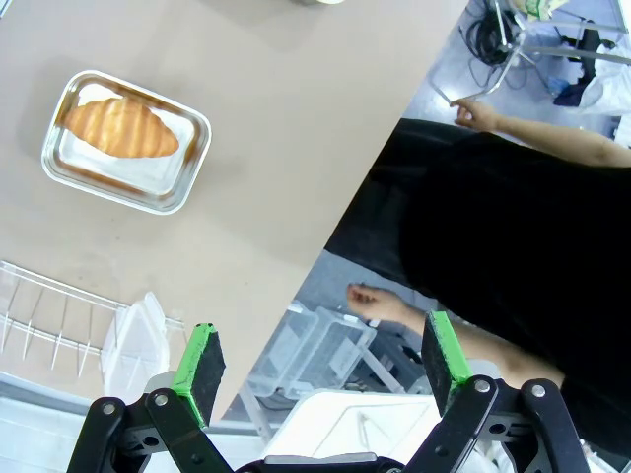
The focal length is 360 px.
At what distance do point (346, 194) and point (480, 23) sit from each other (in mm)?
1843

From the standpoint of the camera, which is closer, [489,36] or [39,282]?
[39,282]

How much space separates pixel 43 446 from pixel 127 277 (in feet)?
4.69

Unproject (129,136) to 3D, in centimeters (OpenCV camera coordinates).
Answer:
(-21.2, -12.4, 36.0)

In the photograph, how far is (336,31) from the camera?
0.46m

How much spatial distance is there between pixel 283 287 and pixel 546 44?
268.0 centimetres

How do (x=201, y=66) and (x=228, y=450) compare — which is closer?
(x=201, y=66)

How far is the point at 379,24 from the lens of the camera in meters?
0.48

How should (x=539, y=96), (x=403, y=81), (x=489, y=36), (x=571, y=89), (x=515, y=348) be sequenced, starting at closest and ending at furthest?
1. (x=515, y=348)
2. (x=403, y=81)
3. (x=489, y=36)
4. (x=571, y=89)
5. (x=539, y=96)

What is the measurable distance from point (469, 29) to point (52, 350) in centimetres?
221.6

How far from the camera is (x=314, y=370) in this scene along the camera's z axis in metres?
1.96

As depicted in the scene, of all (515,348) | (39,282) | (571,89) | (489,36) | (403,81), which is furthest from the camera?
(571,89)

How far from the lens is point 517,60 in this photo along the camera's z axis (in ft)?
6.20

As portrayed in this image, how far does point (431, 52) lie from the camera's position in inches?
21.54

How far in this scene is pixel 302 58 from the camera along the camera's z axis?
45.4 centimetres

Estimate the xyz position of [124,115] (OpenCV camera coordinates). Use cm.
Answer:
(-21.4, -14.5, 34.7)

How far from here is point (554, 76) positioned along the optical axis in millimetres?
2147

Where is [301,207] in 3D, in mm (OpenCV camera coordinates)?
(-22, -57, 547)

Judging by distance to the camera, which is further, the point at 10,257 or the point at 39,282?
the point at 39,282

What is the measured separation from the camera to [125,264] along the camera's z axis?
44.5 centimetres

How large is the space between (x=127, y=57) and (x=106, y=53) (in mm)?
27

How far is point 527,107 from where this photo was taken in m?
2.11

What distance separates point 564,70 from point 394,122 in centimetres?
279.5
